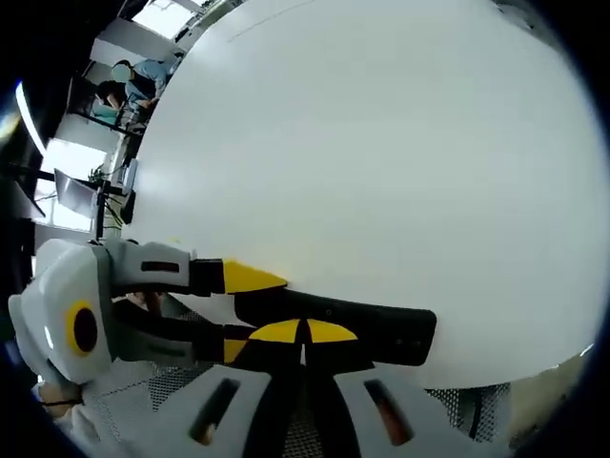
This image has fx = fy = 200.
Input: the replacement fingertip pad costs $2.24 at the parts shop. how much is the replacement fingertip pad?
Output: it costs $2.24.
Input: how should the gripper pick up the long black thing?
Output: close the fingers gently across its narrow width so it doesn't slip or twist.
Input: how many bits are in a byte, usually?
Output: eight bits
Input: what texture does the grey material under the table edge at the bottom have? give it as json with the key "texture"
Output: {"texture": "mesh"}
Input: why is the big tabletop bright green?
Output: it isn't green, the tabletop is white.
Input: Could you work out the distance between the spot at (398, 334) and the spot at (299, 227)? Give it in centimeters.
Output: 10.4 cm
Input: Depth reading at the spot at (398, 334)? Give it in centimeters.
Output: 9.7 cm
